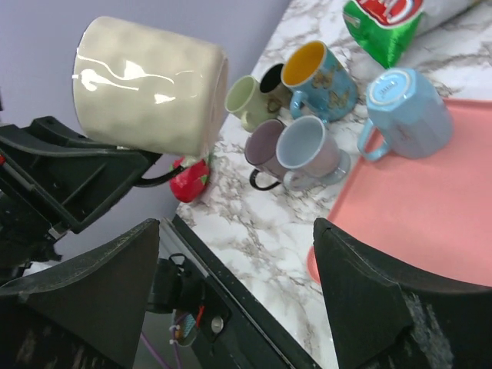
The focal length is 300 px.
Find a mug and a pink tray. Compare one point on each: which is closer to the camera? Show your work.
Mug: pixel (407, 111), depth: about 33.8 cm
Pink tray: pixel (423, 211), depth: about 37.9 cm
Compare the depths: 33.8 < 37.9
Closer: mug
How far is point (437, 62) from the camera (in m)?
0.441
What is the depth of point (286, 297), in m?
0.474
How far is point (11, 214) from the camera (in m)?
0.253
